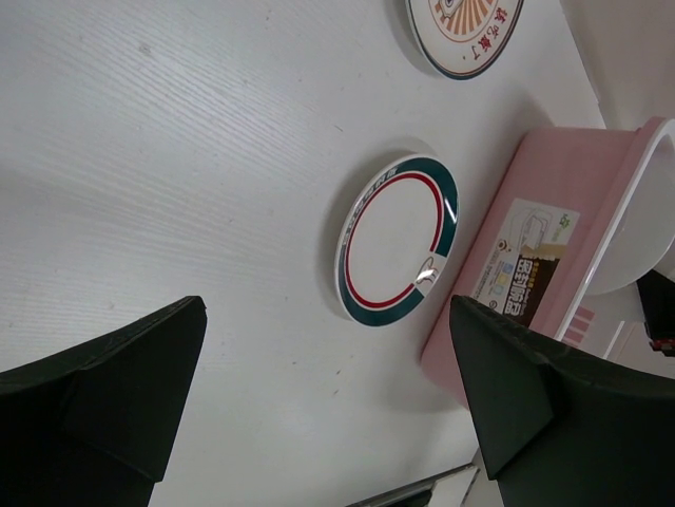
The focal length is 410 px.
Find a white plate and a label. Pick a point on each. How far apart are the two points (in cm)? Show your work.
White plate: at (397, 237), depth ≈ 42.5 cm
Label: at (535, 232), depth ≈ 47.3 cm
Gap in the image plane ≈ 16.6 cm
Depth gap = 47.3 - 42.5 = 4.8 cm
Straight-line distance = sqrt(gap in the image plane^2 + depth gap^2) = sqrt(16.6^2 + 4.8^2) = 17.3 cm
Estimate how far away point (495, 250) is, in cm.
50.1
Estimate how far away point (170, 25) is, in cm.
22.3
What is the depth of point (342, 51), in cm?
30.3
